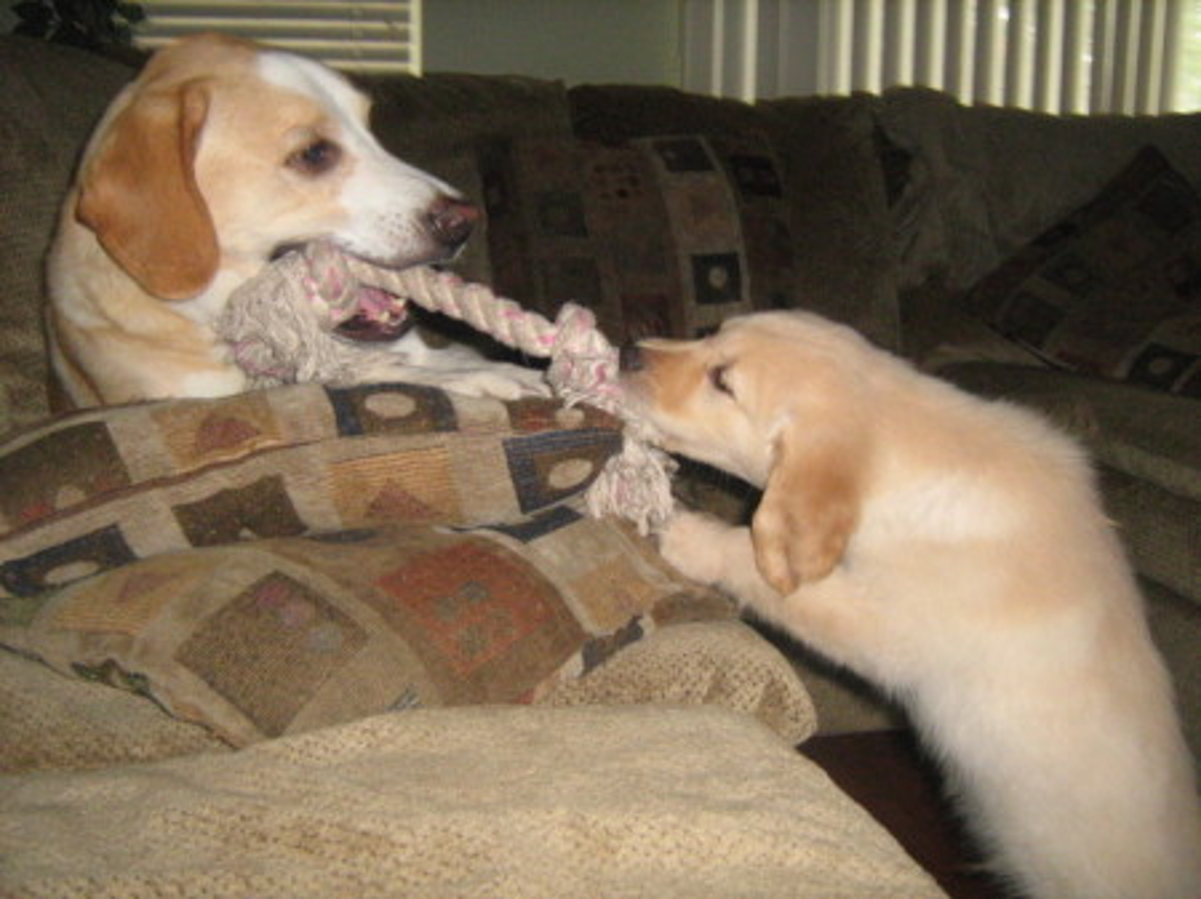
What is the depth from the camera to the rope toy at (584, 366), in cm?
79.4
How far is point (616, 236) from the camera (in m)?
1.249
